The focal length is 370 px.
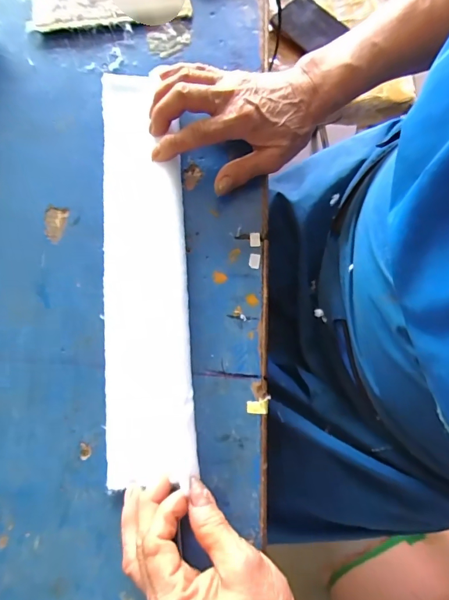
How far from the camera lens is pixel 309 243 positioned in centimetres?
36.8

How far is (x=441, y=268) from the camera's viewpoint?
18.1cm

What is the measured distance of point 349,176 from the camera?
363 mm

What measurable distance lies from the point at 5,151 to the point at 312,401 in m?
0.357

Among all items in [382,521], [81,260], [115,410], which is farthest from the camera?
[382,521]

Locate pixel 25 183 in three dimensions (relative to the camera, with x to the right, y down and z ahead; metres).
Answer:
(-0.171, -0.100, 0.319)

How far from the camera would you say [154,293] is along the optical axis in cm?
28.3

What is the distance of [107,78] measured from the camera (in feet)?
1.073

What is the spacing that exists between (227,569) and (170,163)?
0.931 ft

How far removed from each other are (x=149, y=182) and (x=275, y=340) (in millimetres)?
202

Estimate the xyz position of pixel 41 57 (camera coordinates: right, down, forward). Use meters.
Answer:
(-0.172, -0.227, 0.347)

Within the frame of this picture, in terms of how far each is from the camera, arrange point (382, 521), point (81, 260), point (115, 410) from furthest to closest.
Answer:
1. point (382, 521)
2. point (81, 260)
3. point (115, 410)

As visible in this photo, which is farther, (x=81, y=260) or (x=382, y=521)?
(x=382, y=521)

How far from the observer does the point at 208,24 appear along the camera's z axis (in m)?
0.356

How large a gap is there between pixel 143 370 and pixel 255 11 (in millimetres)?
354

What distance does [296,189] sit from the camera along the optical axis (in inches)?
14.73

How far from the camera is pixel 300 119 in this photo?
299mm

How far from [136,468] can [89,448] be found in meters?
0.039

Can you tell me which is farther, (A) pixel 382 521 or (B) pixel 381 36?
(A) pixel 382 521

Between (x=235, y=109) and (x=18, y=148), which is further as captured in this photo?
(x=18, y=148)

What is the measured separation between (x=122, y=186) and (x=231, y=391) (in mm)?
191

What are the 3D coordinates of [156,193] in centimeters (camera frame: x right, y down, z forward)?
(-5.6, -8.7, 30.4)

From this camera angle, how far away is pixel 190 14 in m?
0.352
